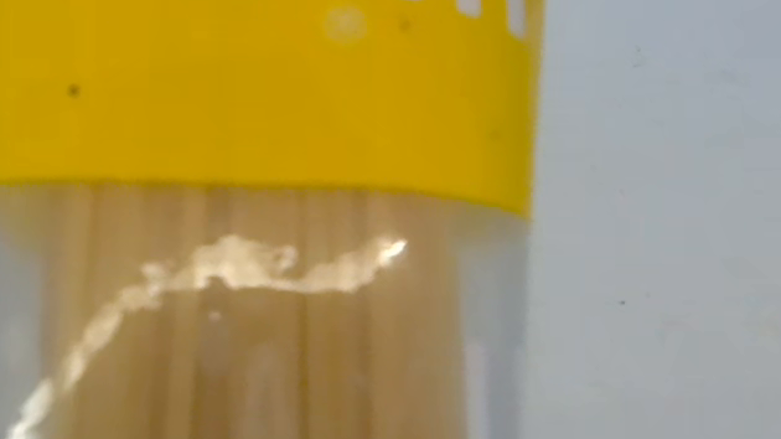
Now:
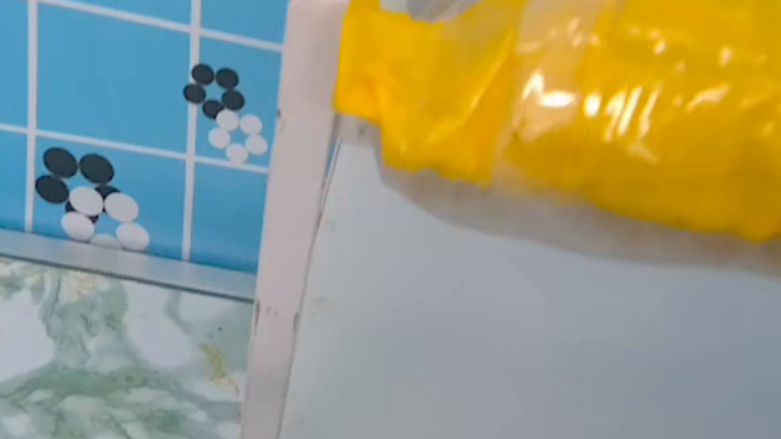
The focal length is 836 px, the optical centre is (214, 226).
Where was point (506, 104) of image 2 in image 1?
out of view
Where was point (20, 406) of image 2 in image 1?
out of view
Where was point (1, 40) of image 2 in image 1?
out of view
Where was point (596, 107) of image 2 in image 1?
out of view
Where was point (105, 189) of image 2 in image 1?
out of view
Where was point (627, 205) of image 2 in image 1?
out of view
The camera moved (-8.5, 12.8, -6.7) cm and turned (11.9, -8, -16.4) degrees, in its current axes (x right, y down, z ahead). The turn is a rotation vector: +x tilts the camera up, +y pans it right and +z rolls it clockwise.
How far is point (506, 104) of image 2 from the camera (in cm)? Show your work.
In image 1: out of view, so can't triangulate
Depth by eye ~ 12.1 cm
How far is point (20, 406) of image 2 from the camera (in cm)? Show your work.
In image 1: out of view, so can't triangulate
Depth by eye ~ 50.0 cm
